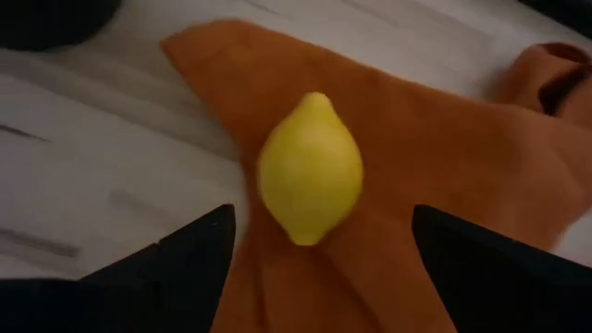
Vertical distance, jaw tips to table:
1.7in
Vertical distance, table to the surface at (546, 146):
2.0in
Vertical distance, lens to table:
5.9in
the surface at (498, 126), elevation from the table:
2.0in
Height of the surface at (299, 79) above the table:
0.9in
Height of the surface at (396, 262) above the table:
1.1in
